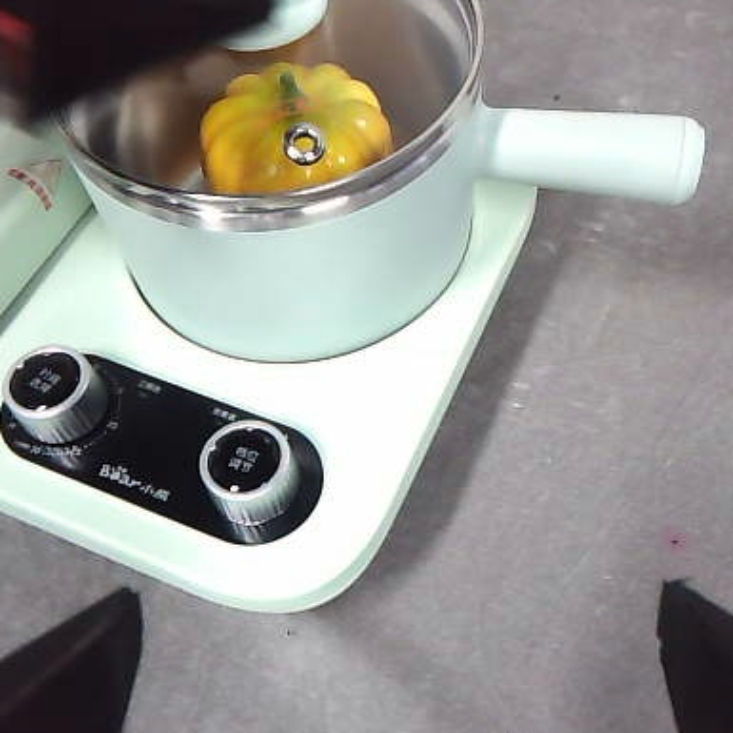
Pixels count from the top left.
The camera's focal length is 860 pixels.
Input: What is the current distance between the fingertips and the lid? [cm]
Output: 28.3 cm.
